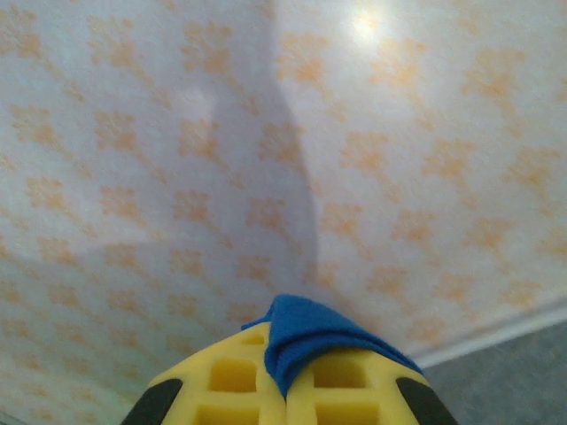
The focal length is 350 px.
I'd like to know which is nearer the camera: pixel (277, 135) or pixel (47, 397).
Pixel (277, 135) is closest.
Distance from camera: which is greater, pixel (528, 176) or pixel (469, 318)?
Pixel (469, 318), I'd say.
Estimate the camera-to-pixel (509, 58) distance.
Roughly 0.326 metres from the viewpoint.
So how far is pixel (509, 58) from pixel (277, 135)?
The distance is about 0.237 metres.
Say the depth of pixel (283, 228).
Its depth is about 0.446 metres.
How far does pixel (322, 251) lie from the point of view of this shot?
Approximately 0.463 metres.
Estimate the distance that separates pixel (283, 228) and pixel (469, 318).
Somewhere around 0.316 metres.
